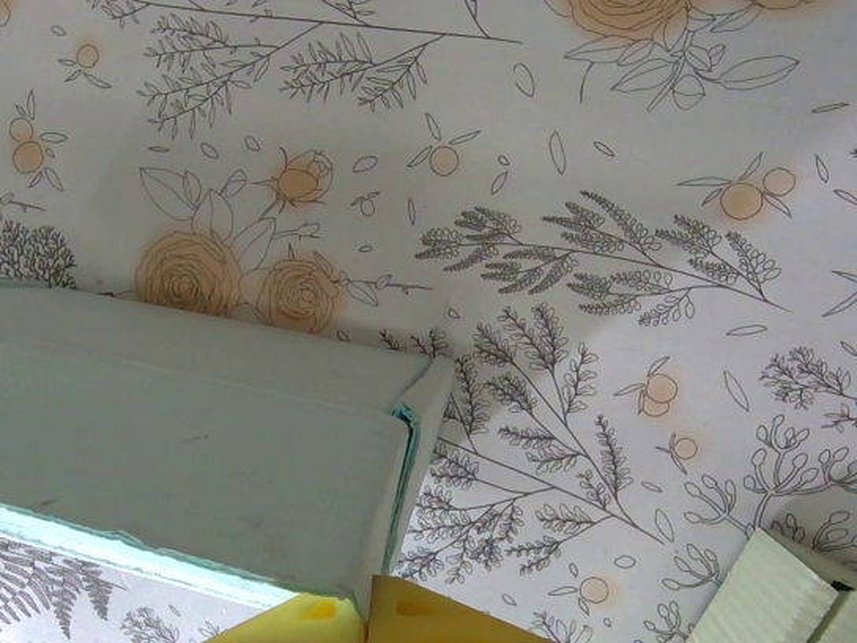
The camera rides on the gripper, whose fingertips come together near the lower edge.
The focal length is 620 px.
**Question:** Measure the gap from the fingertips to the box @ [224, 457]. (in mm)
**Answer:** 32

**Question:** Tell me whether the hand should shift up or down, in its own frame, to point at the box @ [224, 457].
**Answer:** up

